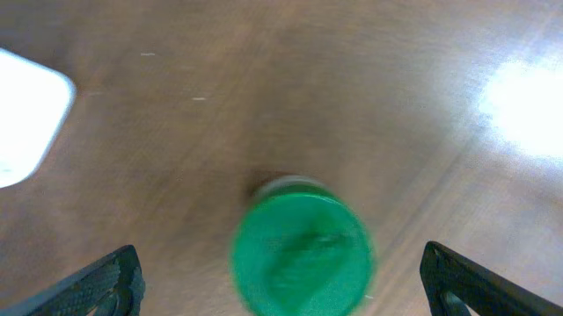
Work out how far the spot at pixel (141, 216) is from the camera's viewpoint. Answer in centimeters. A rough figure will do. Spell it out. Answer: twenty-one centimetres
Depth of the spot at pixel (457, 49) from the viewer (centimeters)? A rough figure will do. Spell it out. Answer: twenty-one centimetres
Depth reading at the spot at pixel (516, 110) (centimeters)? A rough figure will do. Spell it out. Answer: twenty-one centimetres
